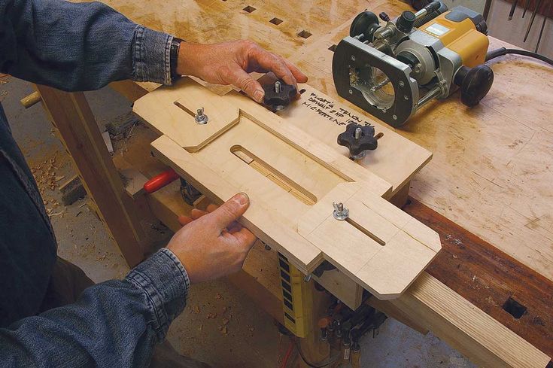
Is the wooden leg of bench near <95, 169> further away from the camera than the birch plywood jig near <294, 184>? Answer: Yes
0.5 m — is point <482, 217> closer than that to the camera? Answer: No
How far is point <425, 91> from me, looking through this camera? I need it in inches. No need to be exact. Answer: 45
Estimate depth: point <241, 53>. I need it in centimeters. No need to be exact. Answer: 111
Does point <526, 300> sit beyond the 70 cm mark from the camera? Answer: Yes
